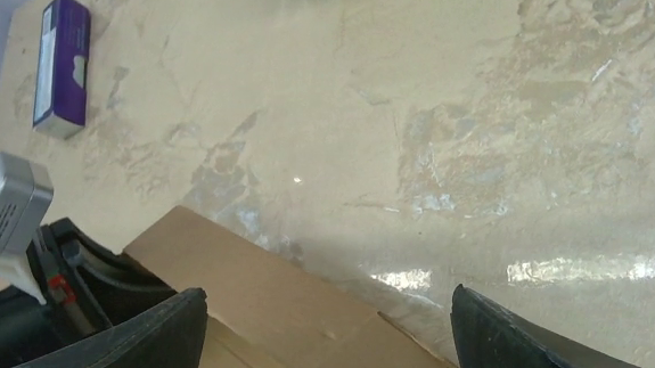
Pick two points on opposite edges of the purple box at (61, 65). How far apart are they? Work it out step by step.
Real size ≈ 5.9 cm
Edges: (37, 64), (86, 68)
Apparent size = √((86 − 37)² + (68 − 64)²) = 49 px
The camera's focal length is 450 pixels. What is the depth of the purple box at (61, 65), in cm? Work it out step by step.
Depth = focal length × real size ÷ apparent size = 450 × 5.9 ÷ 49 = 54.2 cm
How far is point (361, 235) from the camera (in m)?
0.321
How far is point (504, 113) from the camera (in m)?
0.285
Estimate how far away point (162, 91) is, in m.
0.485
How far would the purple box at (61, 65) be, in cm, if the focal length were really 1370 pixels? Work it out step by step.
Depth = focal length × real size ÷ apparent size = 1370 × 5.9 ÷ 49 = 165.0 cm
